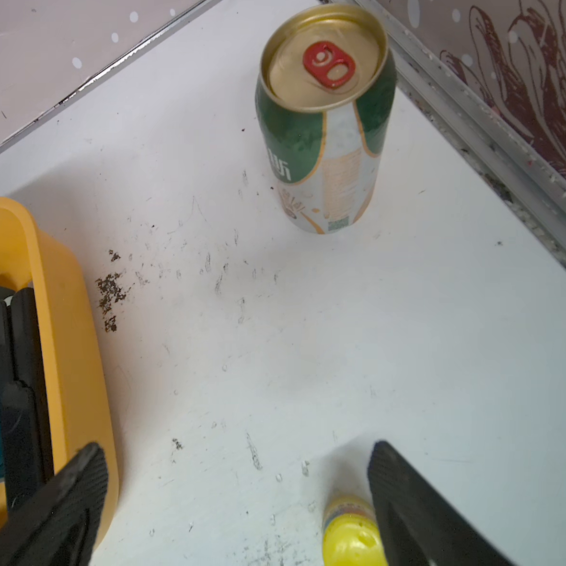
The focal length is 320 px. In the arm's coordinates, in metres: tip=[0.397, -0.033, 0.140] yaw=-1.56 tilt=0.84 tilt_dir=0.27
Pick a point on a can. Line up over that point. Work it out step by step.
Can: at (327, 69)
Going straight down, the gripper lands at: (294, 425)
Gap right in the picture ≈ 0.036 m
Gap up in the picture ≈ 0.139 m
Picture right, in the arm's axes = (cos(yaw), sin(yaw)) = (cos(-1.56), sin(-1.56)) = (0.011, -1.000)
Picture up, in the arm's axes = (-sin(yaw), cos(yaw)) = (1.000, 0.011)
Move = gap right × picture right + gap up × picture up = 0.036 × (0.011, -1.000) + 0.139 × (1.000, 0.011) = (0.139, -0.034) m
Goal = tip + move = (0.397, -0.033) + (0.139, -0.034) = (0.536, -0.067) m
Length of the move = √(0.139² + (-0.034)²) = 0.143 m
Lined up already (within 0.02 m)? 0.143 ≥ 0.02, so no
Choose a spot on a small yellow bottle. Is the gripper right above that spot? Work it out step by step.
Small yellow bottle: at (352, 547)
Going straight down, the gripper lands at: (294, 425)
Gap right in the picture ≈ 0.030 m
Gap up in the picture ≈ -0.048 m
Picture right, in the arm's axes = (cos(yaw), sin(yaw)) = (cos(-1.56), sin(-1.56)) = (0.011, -1.000)
Picture up, in the arm's axes = (-sin(yaw), cos(yaw)) = (1.000, 0.011)
Move = gap right × picture right + gap up × picture up = 0.030 × (0.011, -1.000) + (-0.048) × (1.000, 0.011) = (-0.048, -0.031) m
Goal = tip + move = (0.397, -0.033) + (-0.048, -0.031) = (0.349, -0.064) m
Length of the move = √((-0.048)² + (-0.031)²) = 0.057 m
Lined up (within 0.02 m)? 0.057 ≥ 0.02, so no
